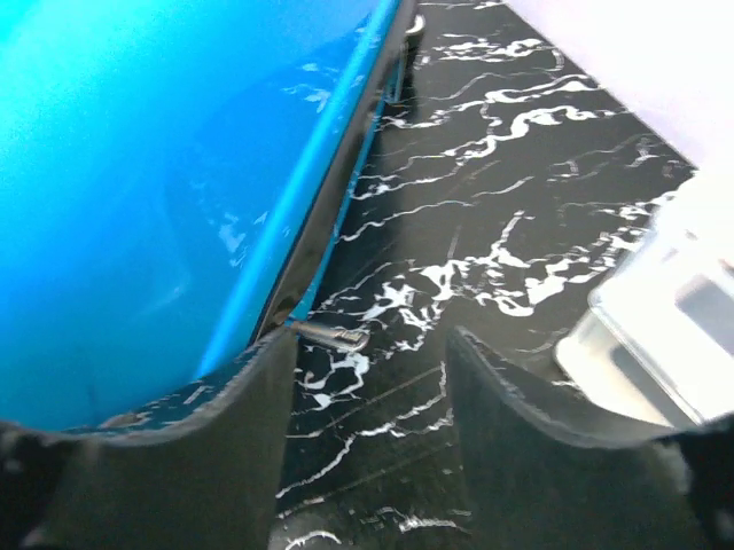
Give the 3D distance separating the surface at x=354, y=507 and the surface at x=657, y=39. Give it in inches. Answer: 16.4 in
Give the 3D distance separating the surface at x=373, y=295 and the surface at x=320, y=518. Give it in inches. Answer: 5.3 in
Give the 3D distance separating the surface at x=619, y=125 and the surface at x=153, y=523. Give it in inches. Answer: 17.5 in
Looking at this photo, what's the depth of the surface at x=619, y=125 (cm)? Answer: 38.9 cm
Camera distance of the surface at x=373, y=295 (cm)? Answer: 29.7 cm
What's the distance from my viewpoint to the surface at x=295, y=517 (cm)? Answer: 22.6 cm
